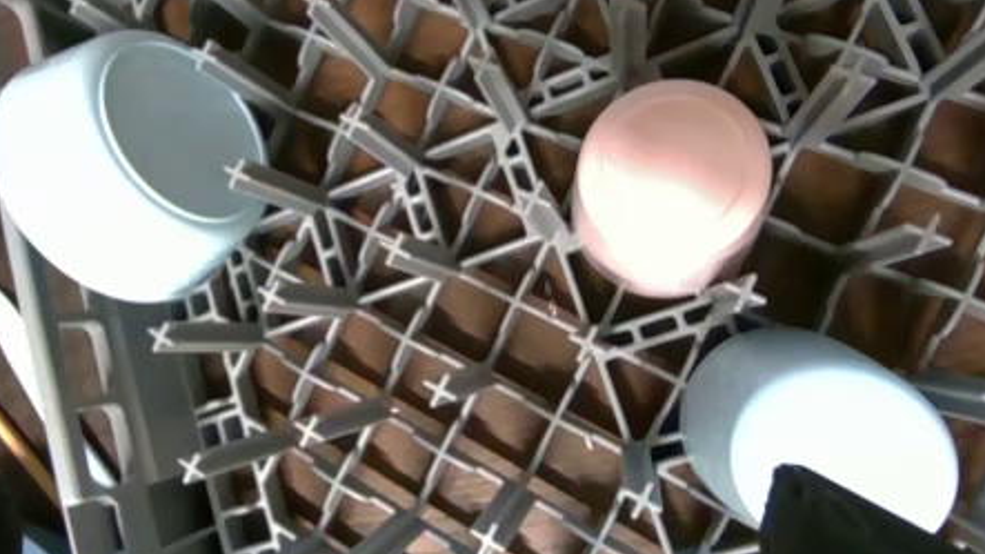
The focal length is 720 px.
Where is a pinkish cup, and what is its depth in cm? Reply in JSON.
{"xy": [677, 167], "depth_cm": 21.9}
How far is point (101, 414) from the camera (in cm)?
32.7
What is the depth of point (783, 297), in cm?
30.0
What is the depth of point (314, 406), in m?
0.36
